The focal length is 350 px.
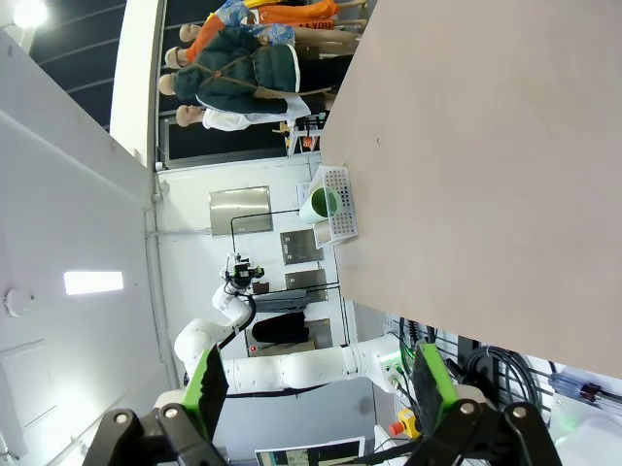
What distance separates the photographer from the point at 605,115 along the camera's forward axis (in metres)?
0.188

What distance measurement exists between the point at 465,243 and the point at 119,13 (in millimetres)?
5545

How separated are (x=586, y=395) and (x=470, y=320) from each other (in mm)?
207

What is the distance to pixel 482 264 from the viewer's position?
1.303 ft

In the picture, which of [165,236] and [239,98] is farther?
[165,236]

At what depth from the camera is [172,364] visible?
4.020m

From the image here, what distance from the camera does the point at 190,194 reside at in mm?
4307

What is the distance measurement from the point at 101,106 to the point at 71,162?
2.071 metres

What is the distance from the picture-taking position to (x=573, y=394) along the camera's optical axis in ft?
1.203

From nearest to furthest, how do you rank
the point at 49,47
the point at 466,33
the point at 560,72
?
1. the point at 560,72
2. the point at 466,33
3. the point at 49,47

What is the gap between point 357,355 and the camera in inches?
40.47

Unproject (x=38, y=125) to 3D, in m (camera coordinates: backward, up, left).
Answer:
(-1.713, 0.794, 1.800)

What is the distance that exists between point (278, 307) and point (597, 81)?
411.5cm

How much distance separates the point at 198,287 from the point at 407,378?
12.100 ft

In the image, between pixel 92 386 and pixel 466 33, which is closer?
pixel 466 33

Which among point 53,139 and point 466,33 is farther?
point 53,139

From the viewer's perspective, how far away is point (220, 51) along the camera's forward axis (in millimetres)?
1935

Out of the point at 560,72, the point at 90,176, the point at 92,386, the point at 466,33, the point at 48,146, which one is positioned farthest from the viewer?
the point at 90,176

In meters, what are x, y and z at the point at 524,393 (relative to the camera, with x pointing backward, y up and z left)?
(-0.492, -0.250, -0.359)

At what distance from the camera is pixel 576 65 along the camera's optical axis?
201mm

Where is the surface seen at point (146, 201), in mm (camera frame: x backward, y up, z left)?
(-3938, 550, 2023)

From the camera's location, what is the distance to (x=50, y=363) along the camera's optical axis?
175.1cm

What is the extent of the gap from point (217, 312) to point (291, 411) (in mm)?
1511
